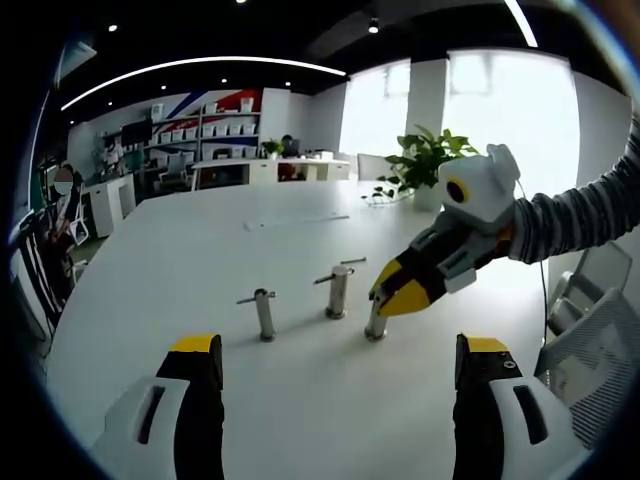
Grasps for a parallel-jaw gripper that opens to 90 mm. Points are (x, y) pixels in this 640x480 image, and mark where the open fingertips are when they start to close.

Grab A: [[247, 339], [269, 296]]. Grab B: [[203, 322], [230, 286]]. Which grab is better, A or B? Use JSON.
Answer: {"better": "A", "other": "misses"}

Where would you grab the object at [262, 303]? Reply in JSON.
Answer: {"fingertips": [[230, 317], [288, 313]]}

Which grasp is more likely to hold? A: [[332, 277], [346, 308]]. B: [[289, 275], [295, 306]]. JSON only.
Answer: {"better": "A", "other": "misses"}

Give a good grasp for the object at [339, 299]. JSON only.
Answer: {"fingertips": [[304, 302], [359, 285]]}

